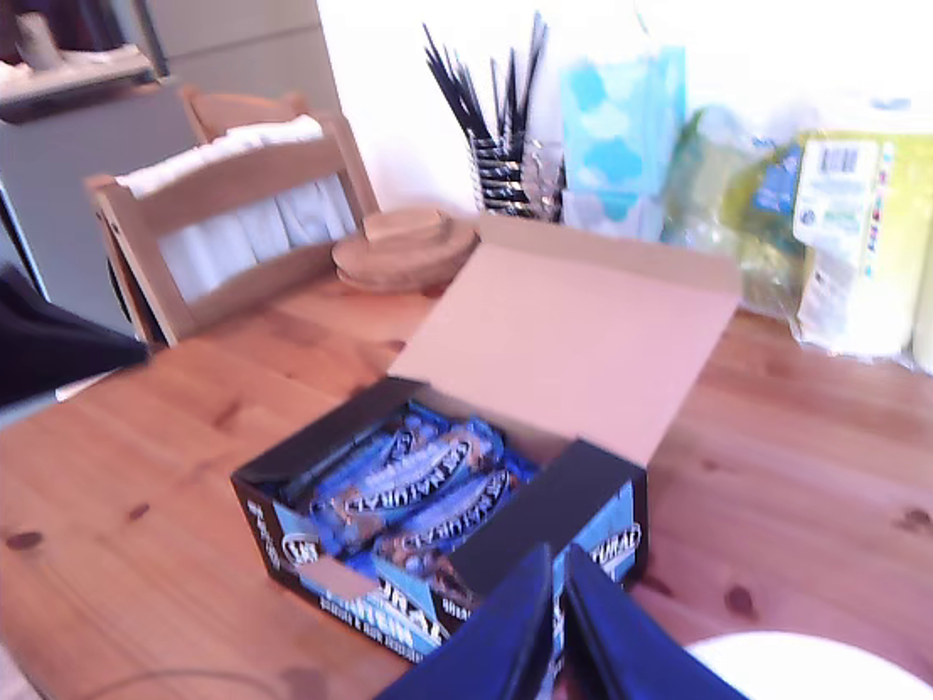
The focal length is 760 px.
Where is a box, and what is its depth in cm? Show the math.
Location: (573, 337)
Edge pixels: (343, 620), (699, 255)
Size in the image = √((699 - 343)² + (620 - 255)²) = 510 px
Physical size ≈ 33.6 cm
Depth = focal length × physical size / size in the image = 760 × 33.6 / 510 = 50.1 cm
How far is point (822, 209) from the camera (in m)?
0.641
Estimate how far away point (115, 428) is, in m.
0.737
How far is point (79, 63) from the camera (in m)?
2.125
